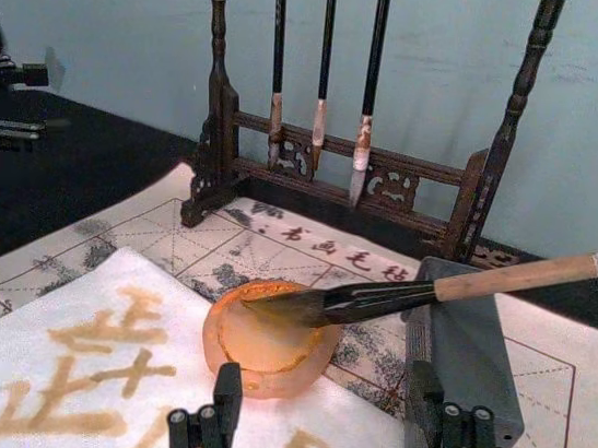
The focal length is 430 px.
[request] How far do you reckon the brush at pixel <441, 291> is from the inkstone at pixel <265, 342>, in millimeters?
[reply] 123 mm.
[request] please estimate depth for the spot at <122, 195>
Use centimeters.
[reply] 48.7 cm.
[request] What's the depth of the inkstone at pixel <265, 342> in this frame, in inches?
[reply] 11.5 in.
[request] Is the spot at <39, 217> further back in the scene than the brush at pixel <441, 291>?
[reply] Yes.
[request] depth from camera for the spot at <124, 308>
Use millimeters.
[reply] 328 mm.
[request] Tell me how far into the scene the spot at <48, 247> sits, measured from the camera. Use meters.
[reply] 0.394 m.
